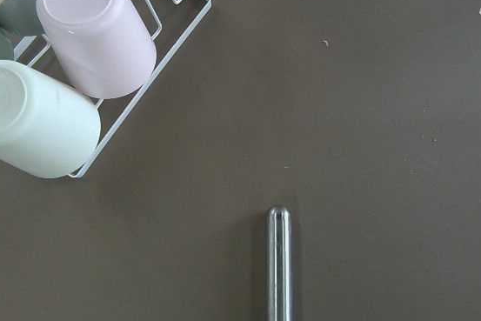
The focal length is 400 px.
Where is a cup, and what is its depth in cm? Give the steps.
Location: (21, 116)
Edges: (4, 161), (47, 75)
Size in the image = sqrt((47 - 4)**2 + (161 - 75)**2) = 96 px
Real size ~ 6.3 cm
Depth = focal length * real size / size in the image = 400 * 6.3 / 96 = 26.2 cm
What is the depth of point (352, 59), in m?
0.430
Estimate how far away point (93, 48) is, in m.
0.273
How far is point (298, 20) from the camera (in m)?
0.437
